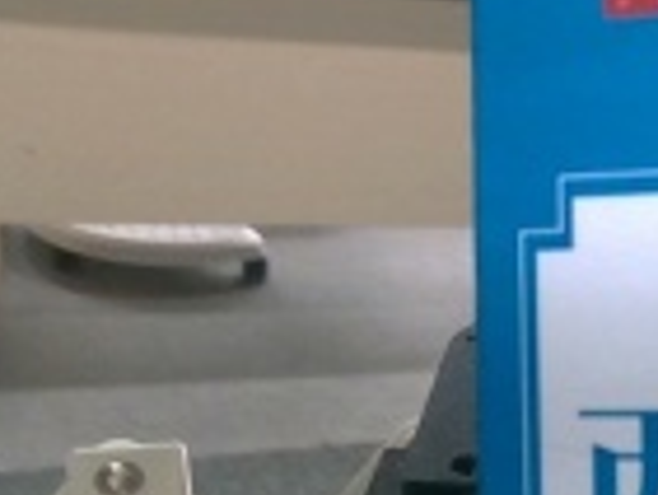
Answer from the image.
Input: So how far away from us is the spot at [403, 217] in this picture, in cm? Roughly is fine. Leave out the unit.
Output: 152
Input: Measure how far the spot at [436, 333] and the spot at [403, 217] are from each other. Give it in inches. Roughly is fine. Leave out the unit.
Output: 18
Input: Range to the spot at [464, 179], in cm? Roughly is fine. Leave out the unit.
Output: 151
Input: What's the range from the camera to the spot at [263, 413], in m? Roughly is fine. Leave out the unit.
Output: 1.66
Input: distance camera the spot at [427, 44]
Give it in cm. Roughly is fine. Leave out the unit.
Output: 141
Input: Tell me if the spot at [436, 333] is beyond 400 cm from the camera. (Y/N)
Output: N.
